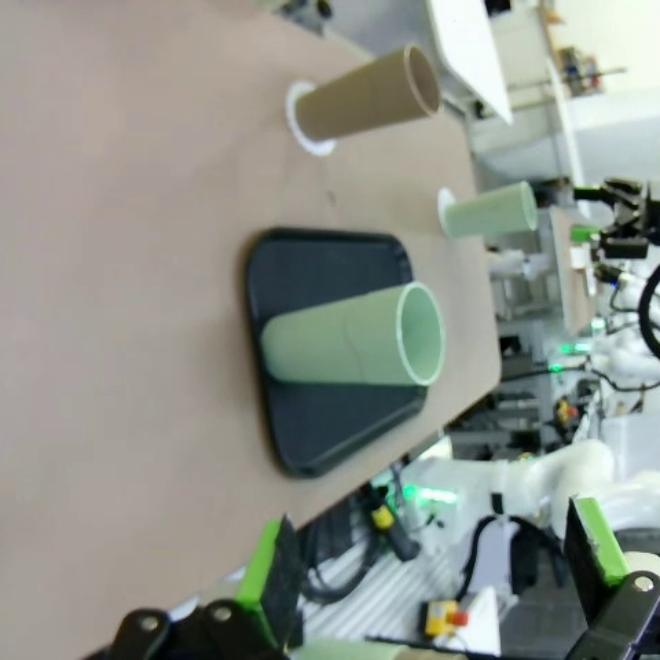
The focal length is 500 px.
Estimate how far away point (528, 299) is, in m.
3.221
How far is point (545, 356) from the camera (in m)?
2.266
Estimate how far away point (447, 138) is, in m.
0.977
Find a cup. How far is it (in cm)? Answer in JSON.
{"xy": [380, 337], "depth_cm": 39.0}
